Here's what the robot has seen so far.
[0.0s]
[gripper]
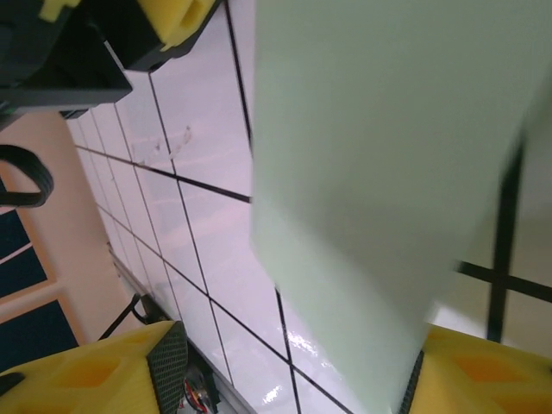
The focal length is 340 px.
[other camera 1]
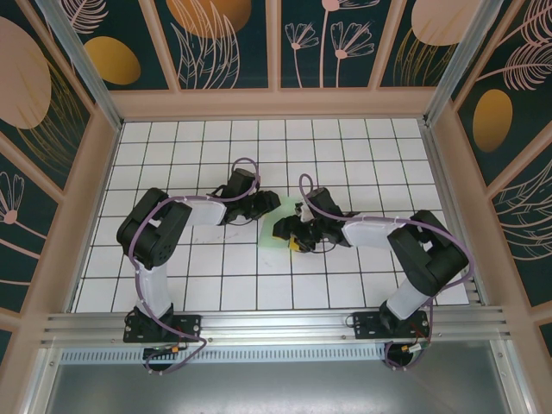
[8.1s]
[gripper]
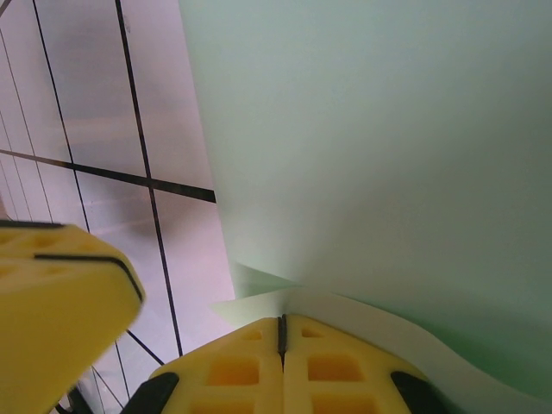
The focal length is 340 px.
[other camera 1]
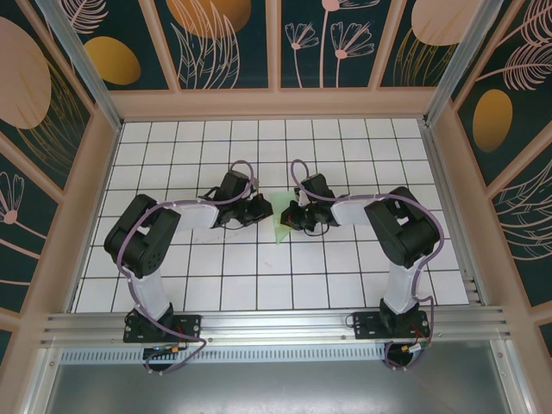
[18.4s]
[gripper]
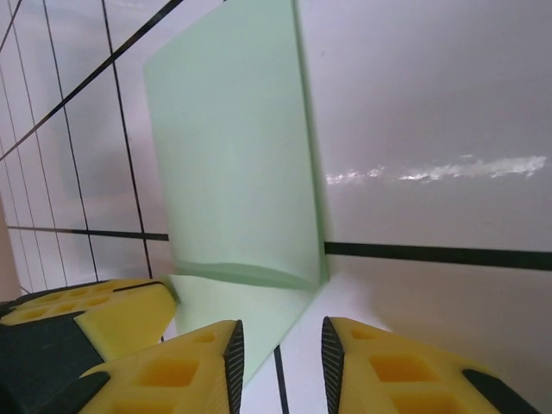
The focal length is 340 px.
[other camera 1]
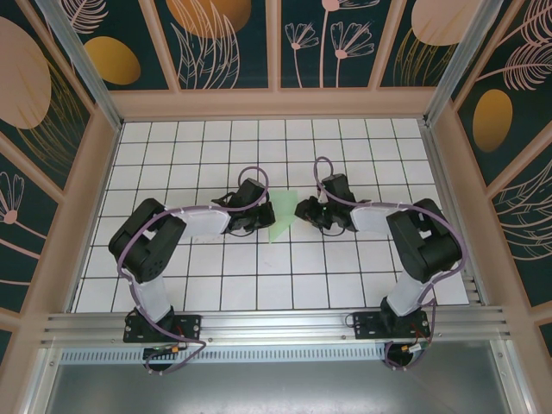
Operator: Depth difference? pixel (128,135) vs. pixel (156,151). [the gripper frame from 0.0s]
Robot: 1.7 inches
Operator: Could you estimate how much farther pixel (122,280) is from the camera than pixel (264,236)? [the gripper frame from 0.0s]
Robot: 20.2 inches
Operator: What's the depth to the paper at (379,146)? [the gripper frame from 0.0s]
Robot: 3.9 inches
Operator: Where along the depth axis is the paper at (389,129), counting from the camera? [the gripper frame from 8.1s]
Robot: 2.4 inches
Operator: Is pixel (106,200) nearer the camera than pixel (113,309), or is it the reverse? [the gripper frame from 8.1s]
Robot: Pixel (113,309)
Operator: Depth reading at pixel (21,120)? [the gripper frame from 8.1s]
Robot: 10.7 inches
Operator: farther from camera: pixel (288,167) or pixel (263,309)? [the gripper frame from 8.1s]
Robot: Pixel (263,309)
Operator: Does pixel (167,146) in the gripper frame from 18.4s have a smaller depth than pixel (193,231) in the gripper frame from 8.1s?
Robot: Nope
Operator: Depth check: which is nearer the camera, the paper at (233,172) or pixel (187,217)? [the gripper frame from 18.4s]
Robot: The paper at (233,172)
